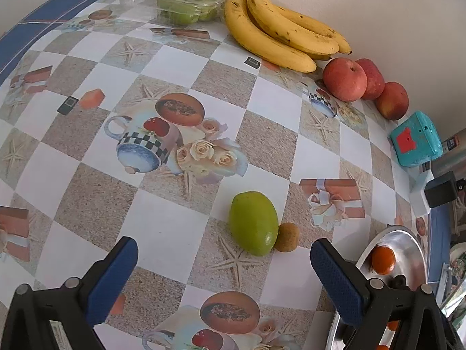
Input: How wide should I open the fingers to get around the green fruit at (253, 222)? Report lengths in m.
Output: 0.039 m
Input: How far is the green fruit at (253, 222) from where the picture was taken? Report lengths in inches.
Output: 5.9 in
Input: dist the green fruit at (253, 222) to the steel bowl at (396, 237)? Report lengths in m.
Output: 0.212 m
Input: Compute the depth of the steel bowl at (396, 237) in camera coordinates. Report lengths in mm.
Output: 191 mm
